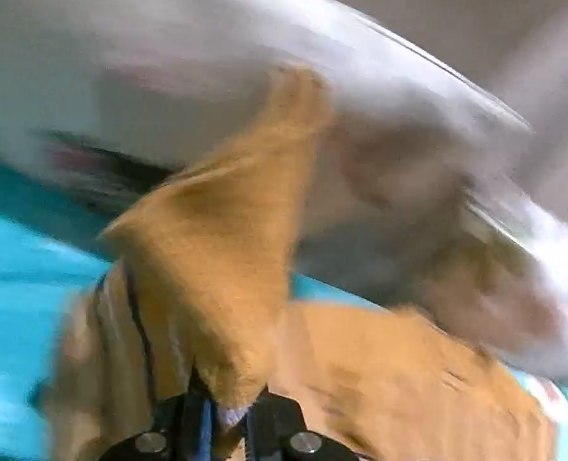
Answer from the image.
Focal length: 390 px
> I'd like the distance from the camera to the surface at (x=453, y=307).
419 millimeters
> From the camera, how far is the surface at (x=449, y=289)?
405 millimeters
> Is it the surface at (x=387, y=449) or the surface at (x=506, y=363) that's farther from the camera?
the surface at (x=506, y=363)
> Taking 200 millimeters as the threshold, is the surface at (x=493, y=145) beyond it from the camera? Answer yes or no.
yes
